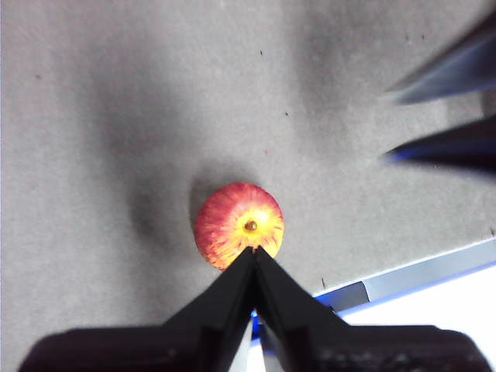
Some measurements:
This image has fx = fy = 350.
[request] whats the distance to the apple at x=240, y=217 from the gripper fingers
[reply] 17 centimeters.
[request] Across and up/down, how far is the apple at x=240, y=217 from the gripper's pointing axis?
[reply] 1 centimeter to the left and 6 centimeters down.
